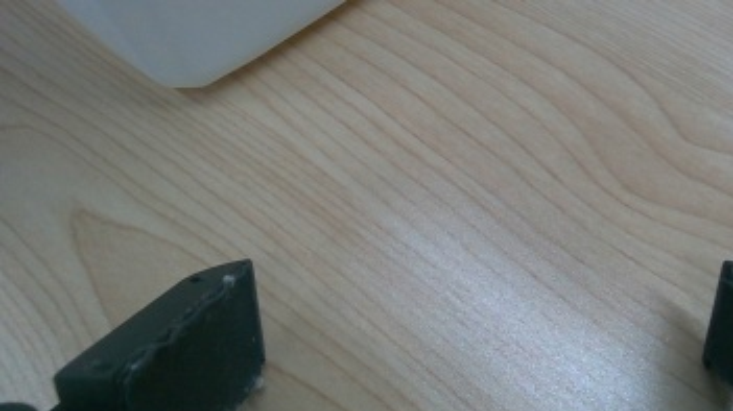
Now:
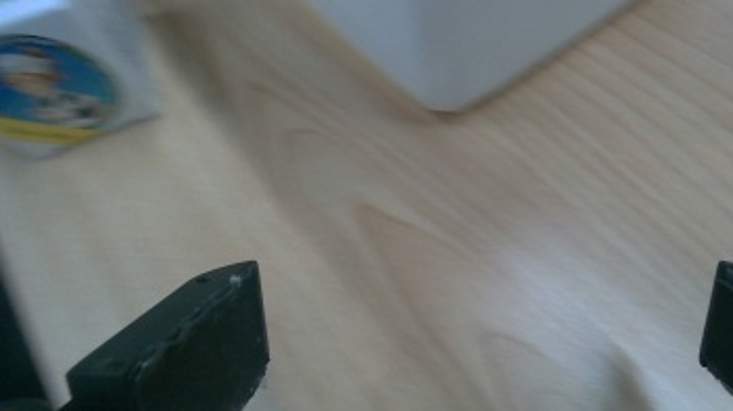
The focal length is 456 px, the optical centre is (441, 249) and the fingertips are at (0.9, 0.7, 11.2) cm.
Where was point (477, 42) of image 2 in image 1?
out of view
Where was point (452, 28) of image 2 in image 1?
out of view
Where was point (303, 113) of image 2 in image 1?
[15, 106]
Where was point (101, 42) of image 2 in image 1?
out of view
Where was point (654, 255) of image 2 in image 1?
[435, 232]
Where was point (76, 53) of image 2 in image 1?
out of view
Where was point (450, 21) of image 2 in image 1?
out of view
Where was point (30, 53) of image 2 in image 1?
out of view
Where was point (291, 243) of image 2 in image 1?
out of view
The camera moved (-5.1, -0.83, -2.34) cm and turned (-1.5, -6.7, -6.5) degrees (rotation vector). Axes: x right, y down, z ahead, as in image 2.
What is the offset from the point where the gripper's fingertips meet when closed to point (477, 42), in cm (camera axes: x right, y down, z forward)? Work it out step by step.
In image 1: out of view, so can't triangulate
Depth ≈ 13.6 cm
Right of the camera = (x - centre x) · depth / focal length = (477 - 441) · 13.6 / 456 = 1.1 cm
Down from the camera = (y - centre y) · depth / focal length = (42 - 249) · 13.6 / 456 = -6.2 cm
Offset = (right, down, depth) - fingertips = (1.1, -6.2, 13.6) - (0.9, 0.7, 11.2) = (0.2, -6.9, 2.4) cm
Would the fingertips close on that exact spot? no
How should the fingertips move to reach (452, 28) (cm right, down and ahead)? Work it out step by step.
In image 1: out of view, so can't triangulate
Depth ≈ 12.7 cm
Right of the camera = (x - centre x) · depth / focal length = (452 - 441) · 12.7 / 456 = 0.3 cm
Down from the camera = (y - centre y) · depth / focal length = (28 - 249) · 12.7 / 456 = -6.2 cm
Offset = (right, down, depth) - fingertips = (0.3, -6.2, 12.7) - (0.9, 0.7, 11.2) = (-0.6, -6.9, 1.5) cm
Would the fingertips close on that exact spot? no
